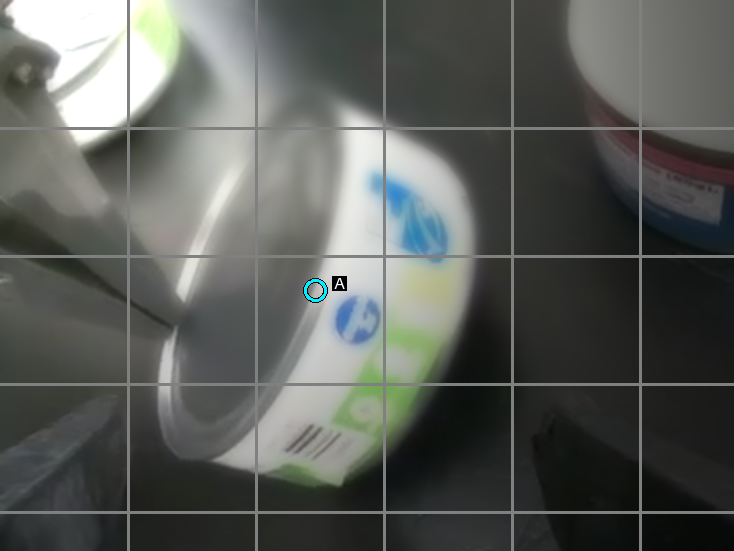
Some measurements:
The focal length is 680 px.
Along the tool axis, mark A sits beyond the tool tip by 21 millimetres.
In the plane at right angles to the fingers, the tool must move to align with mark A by 4 millimetres left and 17 millimetres up.
